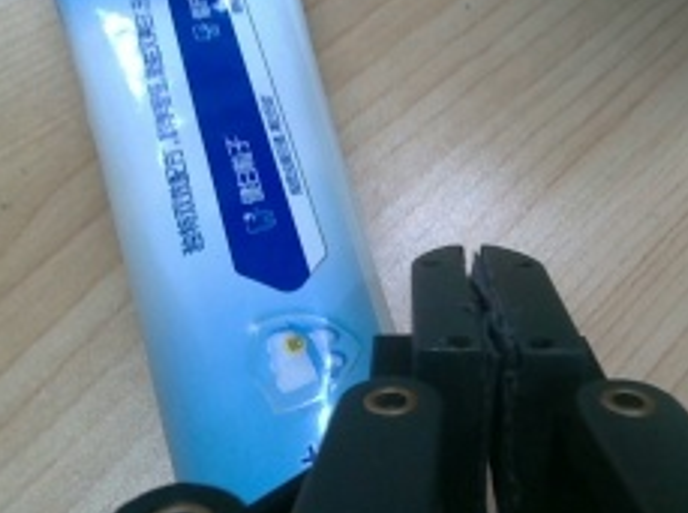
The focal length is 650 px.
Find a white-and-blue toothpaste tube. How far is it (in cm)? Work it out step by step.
Location: (259, 304)
Edge pixels: (117, 234), (344, 175)
Span in pixels = √((344 − 117)² + (234 − 175)²) = 235 px
Actual span ≈ 4.0 cm
Depth = focal length × actual span / span in pixels = 650 × 4.0 / 235 = 11.1 cm
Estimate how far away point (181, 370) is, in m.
0.104
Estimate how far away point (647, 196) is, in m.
0.149
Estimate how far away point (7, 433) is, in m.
0.118
